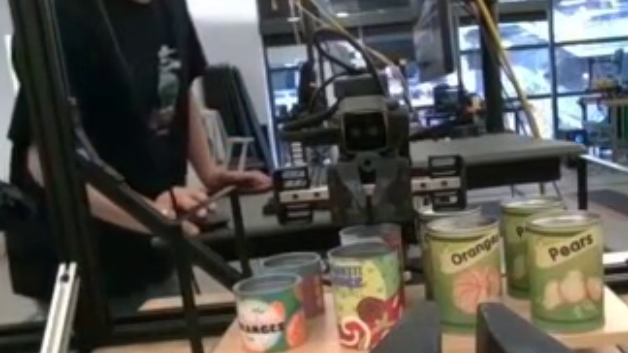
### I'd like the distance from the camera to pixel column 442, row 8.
I'd say 112.9 centimetres.

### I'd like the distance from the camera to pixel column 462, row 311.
I'd say 54.5 centimetres.

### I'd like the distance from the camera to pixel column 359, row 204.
I'd say 55.1 centimetres.

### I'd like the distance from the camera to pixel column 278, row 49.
I'd say 590.3 centimetres.

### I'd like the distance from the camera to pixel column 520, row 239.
I'd say 62.0 centimetres.

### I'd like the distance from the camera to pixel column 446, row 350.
I'd say 53.9 centimetres.

